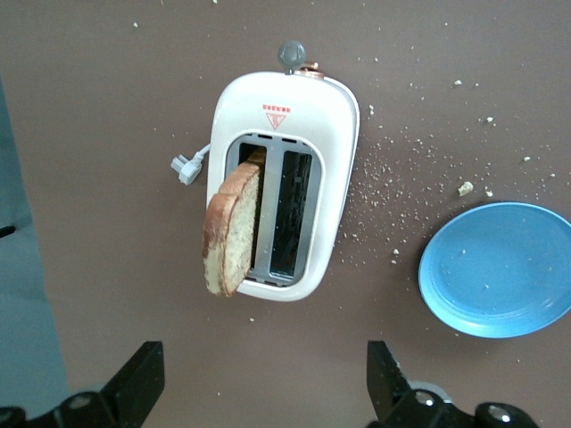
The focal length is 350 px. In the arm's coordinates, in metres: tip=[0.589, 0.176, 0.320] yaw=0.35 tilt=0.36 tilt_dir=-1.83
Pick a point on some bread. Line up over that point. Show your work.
Bread: at (233, 213)
Going straight down, the gripper lands at: (314, 219)
Error right in the image ≈ -0.054 m
Error up in the image ≈ 0.024 m
Image right, in the arm's axes = (cos(yaw), sin(yaw)) = (cos(0.35), sin(0.35)) = (0.939, 0.343)
Image up, in the arm's axes = (-sin(yaw), cos(yaw)) = (-0.343, 0.939)
Move = error right * image right + error up * image up = -0.054 * (0.939, 0.343) + 0.024 * (-0.343, 0.939) = (-0.059, 0.004) m
Goal = tip + move = (0.589, 0.176) + (-0.059, 0.004) = (0.530, 0.180) m
Distance to move = sqrt((-0.059)^2 + 0.004^2) = 0.059 m
Lined up to begin with (within 0.02 m)? 0.059 >= 0.02, so no
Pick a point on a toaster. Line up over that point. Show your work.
Toaster: at (296, 113)
Going straight down, the gripper lands at: (314, 219)
Error right in the image ≈ -0.015 m
Error up in the image ≈ 0.092 m
Image right, in the arm's axes = (cos(yaw), sin(yaw)) = (cos(0.35), sin(0.35)) = (0.939, 0.343)
Image up, in the arm's axes = (-sin(yaw), cos(yaw)) = (-0.343, 0.939)
Move = error right * image right + error up * image up = -0.015 * (0.939, 0.343) + 0.092 * (-0.343, 0.939) = (-0.046, 0.081) m
Goal = tip + move = (0.589, 0.176) + (-0.046, 0.081) = (0.543, 0.257) m
Distance to move = sqrt((-0.046)^2 + 0.081^2) = 0.093 m
Lined up to begin with (within 0.02 m)? 0.093 >= 0.02, so no
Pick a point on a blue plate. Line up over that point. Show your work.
Blue plate: at (494, 275)
Going straight down, the gripper lands at: (314, 219)
Error right in the image ≈ 0.225 m
Error up in the image ≈ -0.132 m
Image right, in the arm's axes = (cos(yaw), sin(yaw)) = (cos(0.35), sin(0.35)) = (0.939, 0.343)
Image up, in the arm's axes = (-sin(yaw), cos(yaw)) = (-0.343, 0.939)
Move = error right * image right + error up * image up = 0.225 * (0.939, 0.343) + (-0.132) * (-0.343, 0.939) = (0.257, -0.047) m
Goal = tip + move = (0.589, 0.176) + (0.257, -0.047) = (0.846, 0.129) m
Distance to move = sqrt(0.257^2 + (-0.047)^2) = 0.261 m
Lined up to begin with (within 0.02 m)? 0.261 >= 0.02, so no
